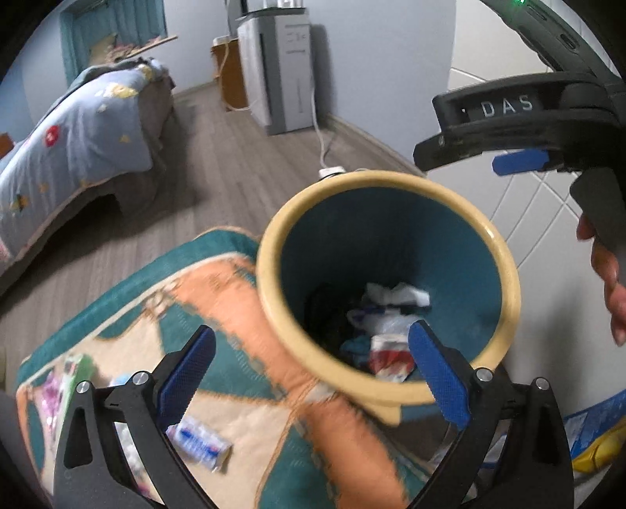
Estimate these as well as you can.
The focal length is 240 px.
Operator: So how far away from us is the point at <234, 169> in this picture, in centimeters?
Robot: 80.4 centimeters.
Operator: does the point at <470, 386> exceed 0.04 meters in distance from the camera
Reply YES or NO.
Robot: YES.
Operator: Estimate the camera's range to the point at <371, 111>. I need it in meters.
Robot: 0.709 meters.
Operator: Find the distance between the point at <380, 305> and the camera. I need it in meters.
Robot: 0.410 meters.
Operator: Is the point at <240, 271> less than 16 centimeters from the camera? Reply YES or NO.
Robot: NO.
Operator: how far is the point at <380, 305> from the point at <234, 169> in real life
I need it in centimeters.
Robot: 69.6 centimeters.
